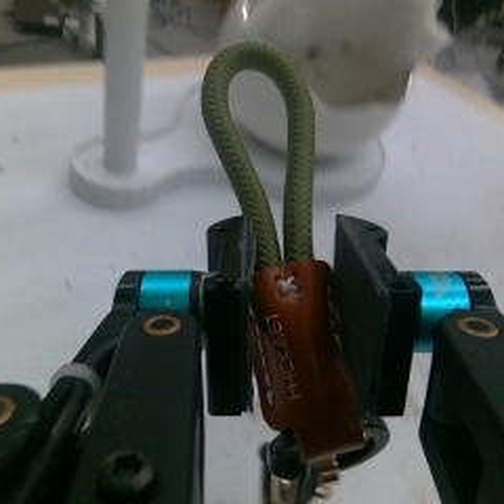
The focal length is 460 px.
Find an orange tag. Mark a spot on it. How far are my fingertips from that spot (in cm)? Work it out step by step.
Where the fingertips would meet: pixel (291, 282), depth ~ 11.4 cm
Orange tag: pixel (303, 376), depth ~ 9.4 cm
Forward = object depth - fingertip depth = 9.4 - 11.4 = -2.0 cm
Right of the fingertips ~ 0.1 cm
Down from the fingertips ~ 1.8 cm
Distance = sqrt(forward**2 + right**2 + down**2) = sqrt((-2.0)**2 + 0.1**2 + 1.8**2) = 2.7 cm
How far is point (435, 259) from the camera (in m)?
0.31
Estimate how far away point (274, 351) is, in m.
0.10
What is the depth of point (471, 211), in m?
0.37
